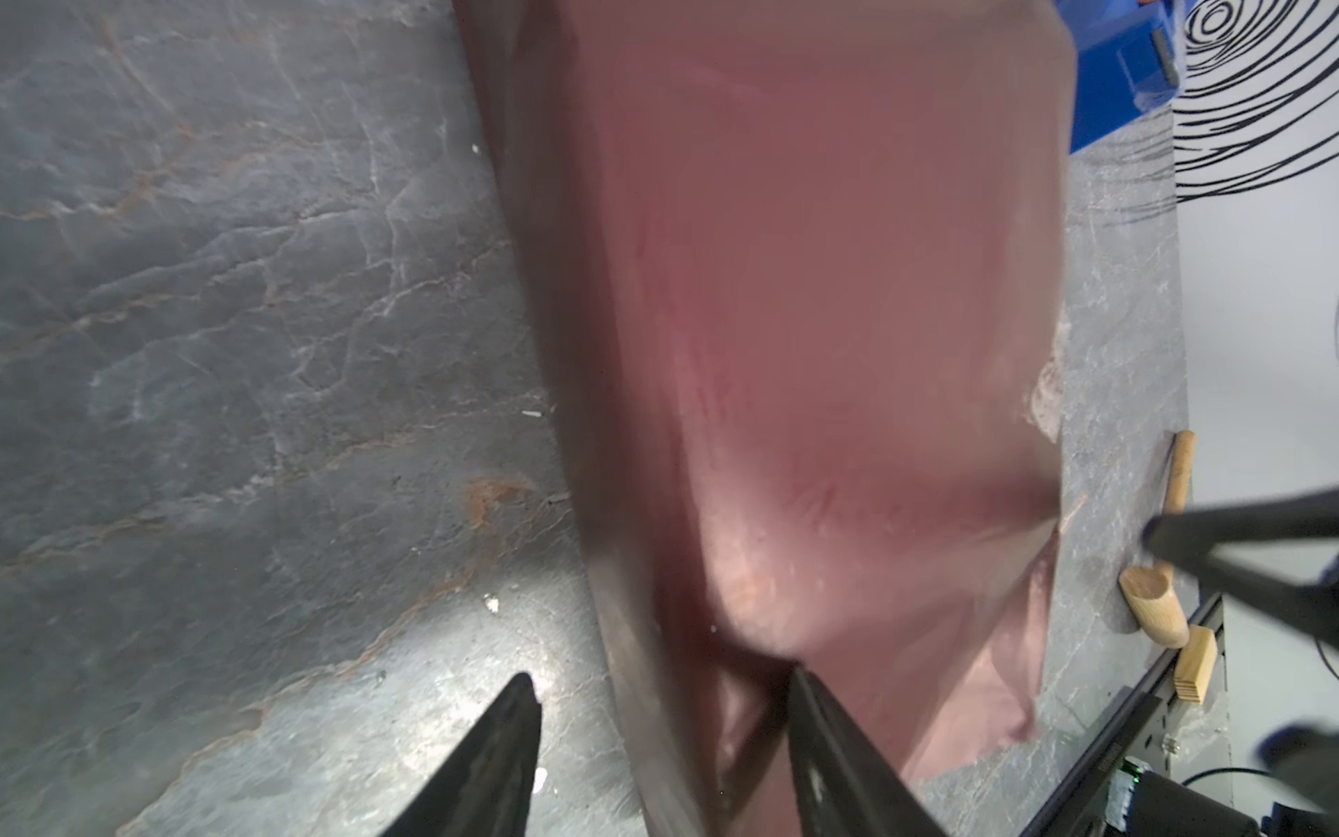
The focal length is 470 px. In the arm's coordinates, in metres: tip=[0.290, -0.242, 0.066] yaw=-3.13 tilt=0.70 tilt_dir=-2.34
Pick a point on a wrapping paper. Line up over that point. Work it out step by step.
Wrapping paper: pixel (783, 176)
Spot straight below the gripper: (665, 689)
Gap right in the image ≈ 0.011 m
Gap up in the image ≈ 0.091 m
Image right, in the arm's axes = (cos(yaw), sin(yaw)) = (cos(-3.13), sin(-3.13)) = (-1.000, -0.012)
Image up, in the arm's axes = (-sin(yaw), cos(yaw)) = (0.012, -1.000)
Move = gap right · image right + gap up · image up = 0.011 · (-1.000, -0.012) + 0.091 · (0.012, -1.000) = (-0.010, -0.091) m
Goal = tip + move = (0.290, -0.242) + (-0.010, -0.091) = (0.280, -0.333) m
Distance to move = √((-0.010)² + (-0.091)²) = 0.092 m
Lined up to begin with (within 0.02 m)? 0.092 ≥ 0.02, so no
